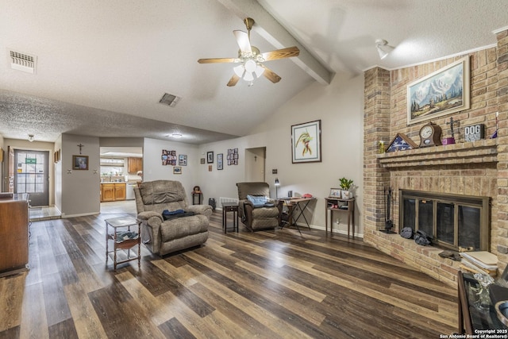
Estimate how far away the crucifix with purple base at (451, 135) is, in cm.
249.6
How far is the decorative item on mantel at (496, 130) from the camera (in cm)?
206.2
